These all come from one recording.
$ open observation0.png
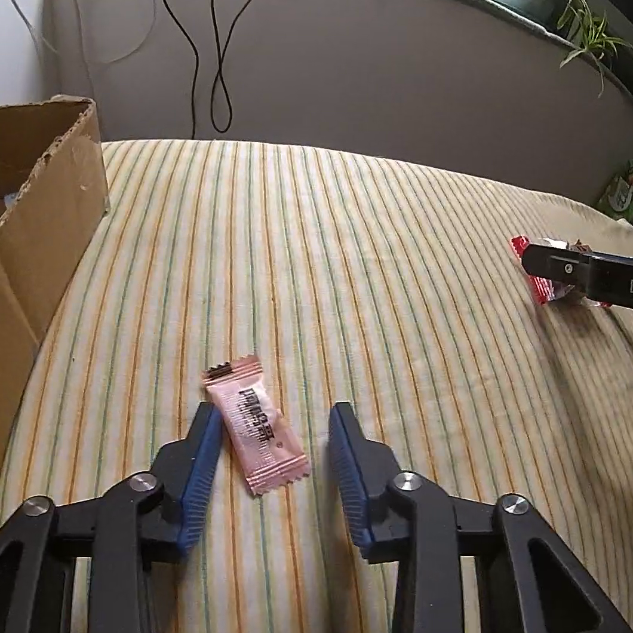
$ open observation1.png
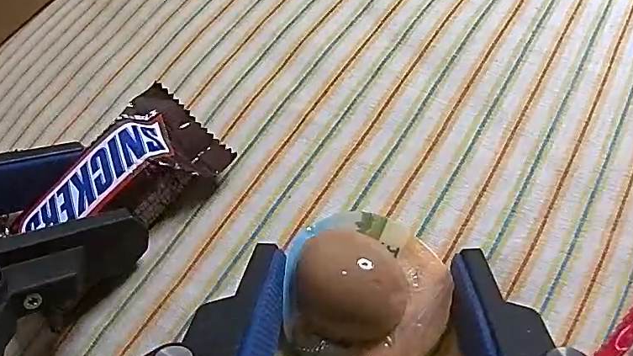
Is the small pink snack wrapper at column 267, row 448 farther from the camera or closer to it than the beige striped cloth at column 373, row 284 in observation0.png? closer
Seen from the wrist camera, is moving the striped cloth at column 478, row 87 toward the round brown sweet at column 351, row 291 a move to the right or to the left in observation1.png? left
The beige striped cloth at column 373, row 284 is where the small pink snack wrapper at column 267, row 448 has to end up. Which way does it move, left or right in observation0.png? right
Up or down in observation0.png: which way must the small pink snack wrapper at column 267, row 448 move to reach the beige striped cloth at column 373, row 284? up
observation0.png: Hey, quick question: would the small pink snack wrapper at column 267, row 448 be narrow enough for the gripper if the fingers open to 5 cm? yep
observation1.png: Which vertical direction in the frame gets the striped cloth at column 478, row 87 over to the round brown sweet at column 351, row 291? down
